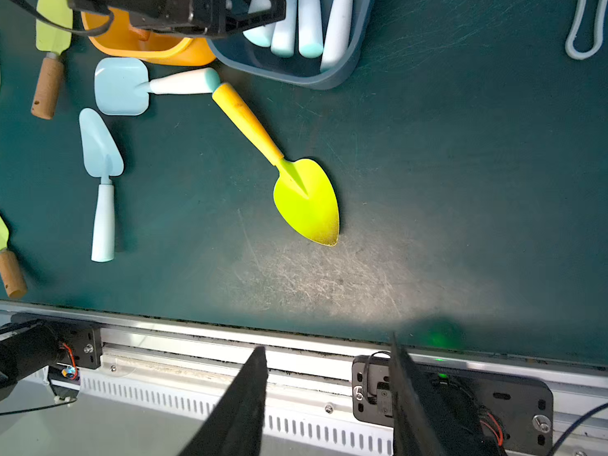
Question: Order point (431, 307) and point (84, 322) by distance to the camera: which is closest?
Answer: Point (431, 307)

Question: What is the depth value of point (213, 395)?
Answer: 0.413 m

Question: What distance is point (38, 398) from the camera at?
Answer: 0.551 m

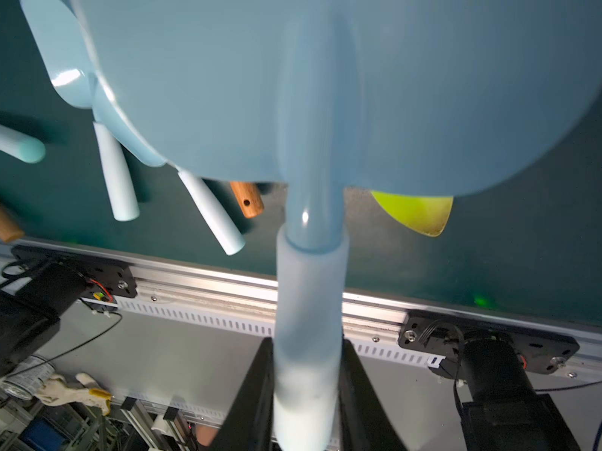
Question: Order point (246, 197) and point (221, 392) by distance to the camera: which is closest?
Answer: Point (246, 197)

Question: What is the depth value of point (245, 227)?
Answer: 0.305 m

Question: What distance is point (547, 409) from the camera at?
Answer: 0.268 m

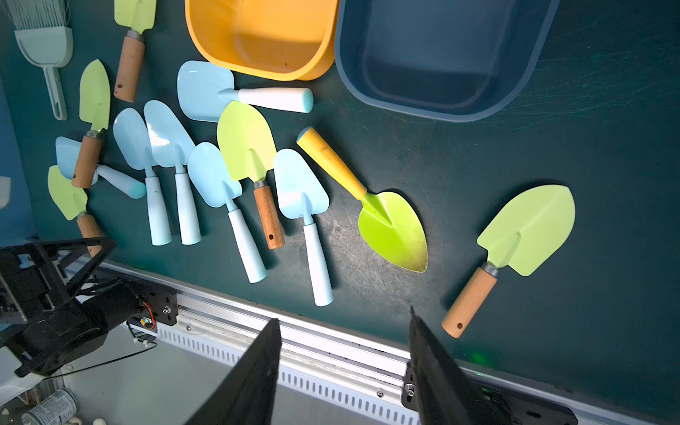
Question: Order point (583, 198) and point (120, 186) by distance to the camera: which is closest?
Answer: Point (583, 198)

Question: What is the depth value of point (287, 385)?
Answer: 0.085 m

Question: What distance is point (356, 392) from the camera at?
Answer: 0.372 m

